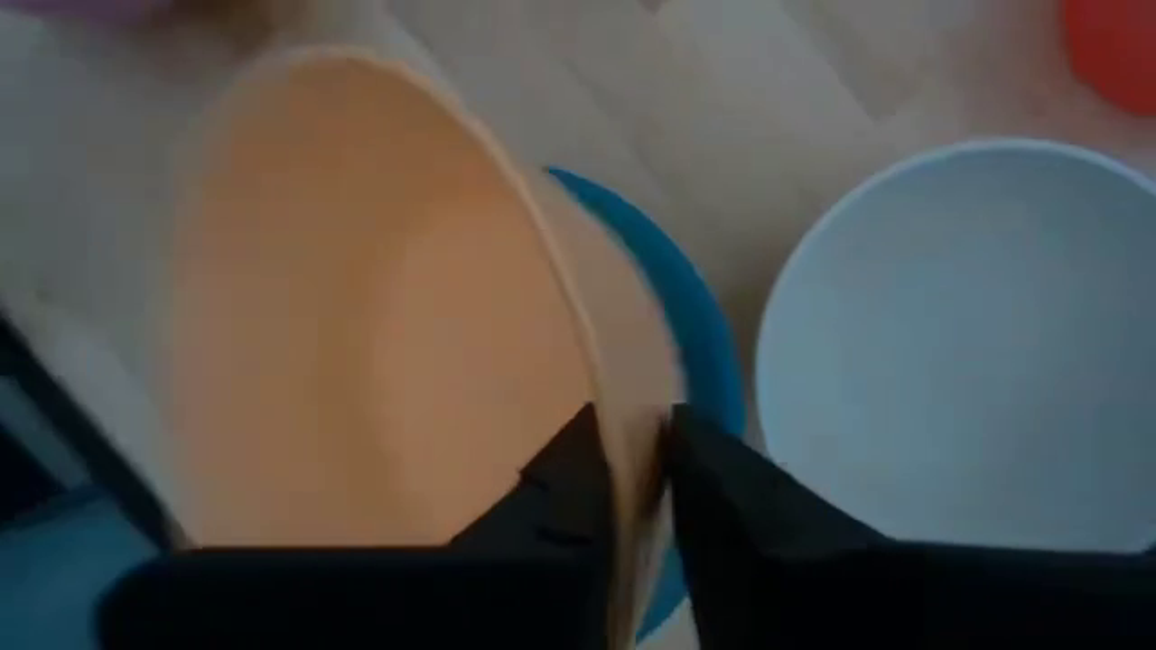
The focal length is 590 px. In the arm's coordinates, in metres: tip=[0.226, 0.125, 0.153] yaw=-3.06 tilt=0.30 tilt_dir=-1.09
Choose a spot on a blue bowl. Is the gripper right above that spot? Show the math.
Blue bowl: at (696, 318)
Spot straight below the gripper: (639, 428)
Offset right in the picture ~ 0.015 m
Offset up in the picture ~ 0.015 m
Picture right, in the arm's axes = (cos(yaw), sin(yaw)) = (cos(-3.06), sin(-3.06)) = (-0.997, -0.082)
Picture up, in the arm's axes = (-sin(yaw), cos(yaw)) = (0.082, -0.997)
Move = offset right * picture right + offset up * picture up = 0.015 * (-0.997, -0.082) + 0.015 * (0.082, -0.997) = (-0.014, -0.016) m
New position = tip + move = (0.226, 0.125) + (-0.014, -0.016) = (0.212, 0.109) m
Length of the move = sqrt((-0.014)**2 + (-0.016)**2) = 0.021 m
Lined up (within 0.02 m)? 0.021 >= 0.02, so no
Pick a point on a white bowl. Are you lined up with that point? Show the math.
White bowl: at (958, 371)
Spot straight below the gripper: (639, 428)
Offset right in the picture ~ 0.137 m
Offset up in the picture ~ -0.012 m, after correcting for the viewing angle (in raw pixels, the point is above the landing spot)
Picture right, in the arm's axes = (cos(yaw), sin(yaw)) = (cos(-3.06), sin(-3.06)) = (-0.997, -0.082)
Picture up, in the arm's axes = (-sin(yaw), cos(yaw)) = (0.082, -0.997)
Move = offset right * picture right + offset up * picture up = 0.137 * (-0.997, -0.082) + (-0.012) * (0.082, -0.997) = (-0.138, 0.001) m
New position = tip + move = (0.226, 0.125) + (-0.138, 0.001) = (0.088, 0.126) m
Length of the move = sqrt((-0.138)**2 + 0.001**2) = 0.138 m
Lined up (within 0.02 m)? 0.138 >= 0.02, so no
